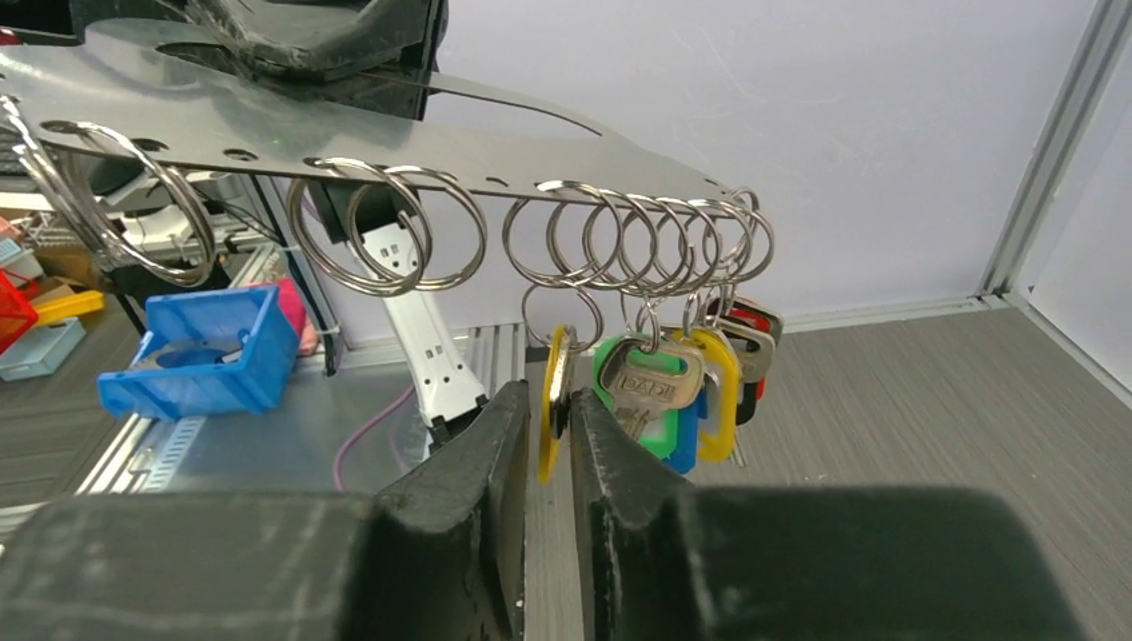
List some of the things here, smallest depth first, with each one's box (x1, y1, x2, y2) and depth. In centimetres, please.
- silver key: [598, 335, 705, 439]; 17.2 cm
- yellow plastic object: [671, 329, 741, 462]; 18.3 cm
- blue plastic bin: [97, 286, 299, 421]; 77.1 cm
- yellow plastic object: [35, 291, 105, 327]; 257.4 cm

